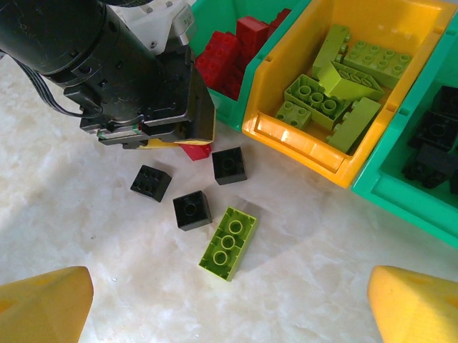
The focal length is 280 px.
Which of these two is closer to the gripper's fingertips: the green container at (213,14) or the lime green brick at (231,239)?
Answer: the lime green brick
Which horizontal direction in the frame leads the orange-yellow container at (411,26) to the green container at (213,14)?
Answer: left
With the lime green brick at (231,239) as the fixed target, is the orange-yellow container at (411,26) moved down or up in the image?
Answer: down
